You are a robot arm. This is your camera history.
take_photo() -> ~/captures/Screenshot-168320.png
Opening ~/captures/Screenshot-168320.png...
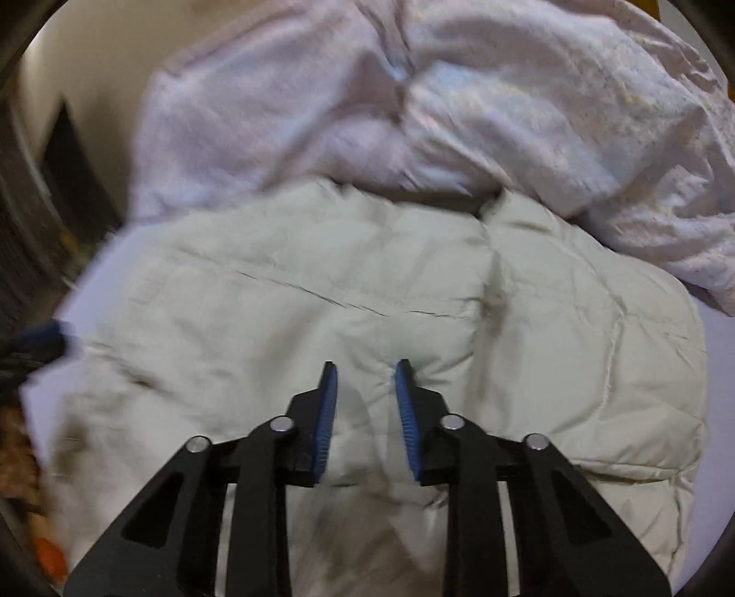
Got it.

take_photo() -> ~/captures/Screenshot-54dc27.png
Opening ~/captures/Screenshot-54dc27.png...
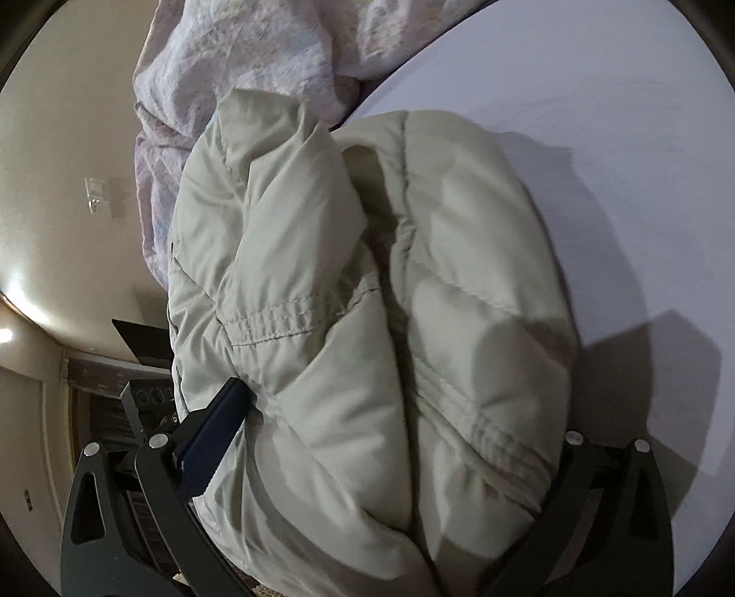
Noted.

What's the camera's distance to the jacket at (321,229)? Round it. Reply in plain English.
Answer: I'd estimate 8 cm.
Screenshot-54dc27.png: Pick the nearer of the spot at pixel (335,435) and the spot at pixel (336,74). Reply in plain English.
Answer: The spot at pixel (335,435) is in front.
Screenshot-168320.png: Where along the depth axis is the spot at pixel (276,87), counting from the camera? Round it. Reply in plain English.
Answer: It's roughly 27 cm from the lens.
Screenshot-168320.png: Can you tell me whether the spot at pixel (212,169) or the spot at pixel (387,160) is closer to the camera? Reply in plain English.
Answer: The spot at pixel (387,160) is closer.
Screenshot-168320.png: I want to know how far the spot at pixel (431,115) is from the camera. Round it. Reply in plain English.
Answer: About 24 cm.
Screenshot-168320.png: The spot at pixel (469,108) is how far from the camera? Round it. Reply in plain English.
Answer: Roughly 22 cm from the viewpoint.
